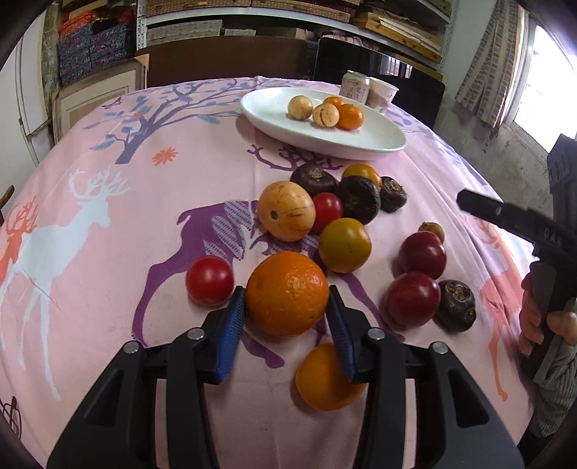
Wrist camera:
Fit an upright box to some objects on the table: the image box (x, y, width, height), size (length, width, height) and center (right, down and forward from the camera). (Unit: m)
1. red cherry tomato: [385, 272, 56, 56], [0.037, 0.028, 0.033], [0.079, 0.046, 0.126] m

